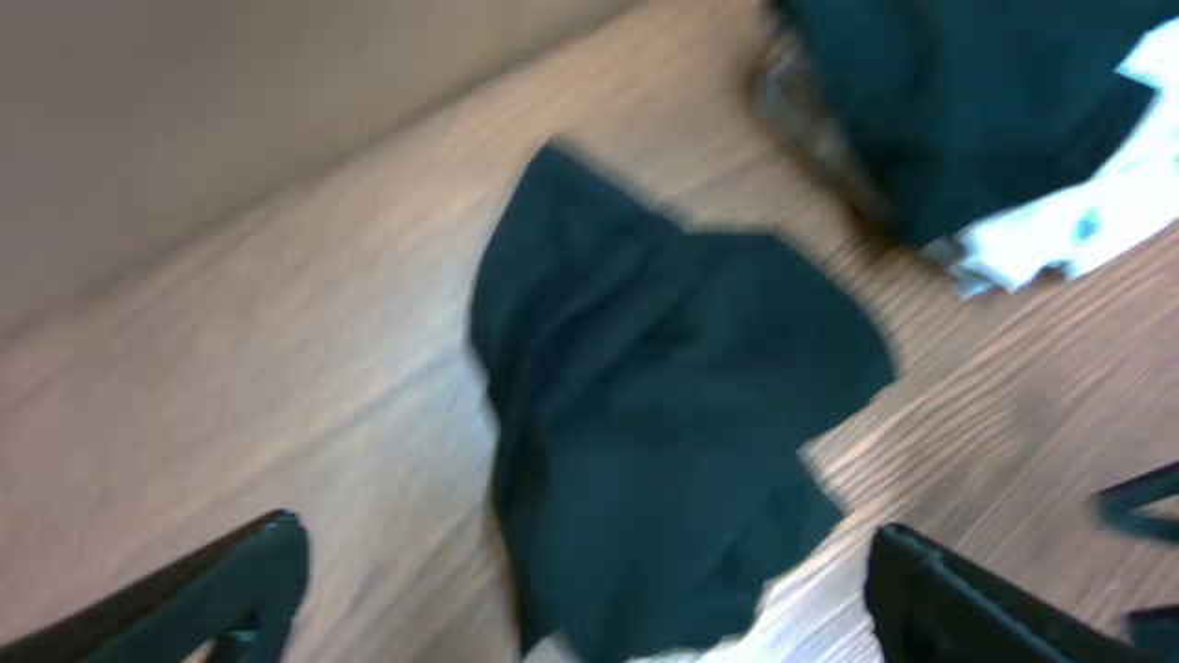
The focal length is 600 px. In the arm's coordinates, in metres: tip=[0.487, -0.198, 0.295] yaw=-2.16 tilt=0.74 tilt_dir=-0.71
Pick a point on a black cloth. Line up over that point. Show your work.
Black cloth: pixel (677, 348)
Where the gripper would land: (545, 516)
Gap right in the image ≈ 0.086 m
Gap up in the image ≈ 0.105 m
Image right, in the arm's axes = (cos(yaw), sin(yaw)) = (cos(-2.16), sin(-2.16)) = (-0.556, -0.831)
Image up, in the arm's axes = (-sin(yaw), cos(yaw)) = (0.831, -0.556)
Move = gap right × image right + gap up × image up = 0.086 × (-0.556, -0.831) + 0.105 × (0.831, -0.556) = (0.039, -0.130) m
Target = tip + move = (0.487, -0.198) + (0.039, -0.130) = (0.526, -0.328) m
Length of the move = √(0.039² + (-0.130)²) = 0.136 m
Already lined up (within 0.02 m)? 0.136 ≥ 0.02, so no
